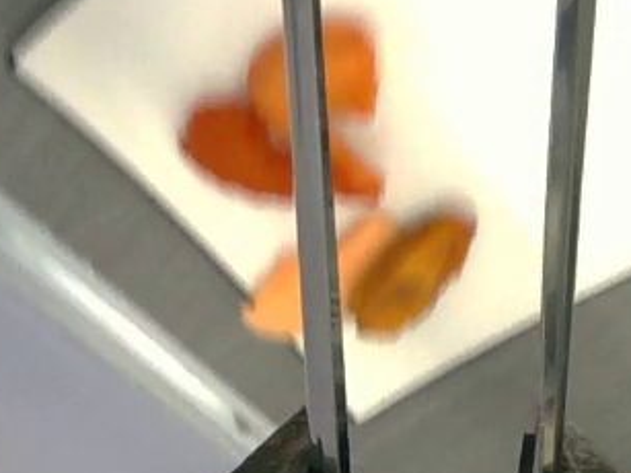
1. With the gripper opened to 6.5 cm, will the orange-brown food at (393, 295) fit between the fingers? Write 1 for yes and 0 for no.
1
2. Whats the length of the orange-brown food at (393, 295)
I make the orange-brown food at (393, 295) about 6.5 cm.
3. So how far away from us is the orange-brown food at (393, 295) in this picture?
Estimated at 37.0 cm.
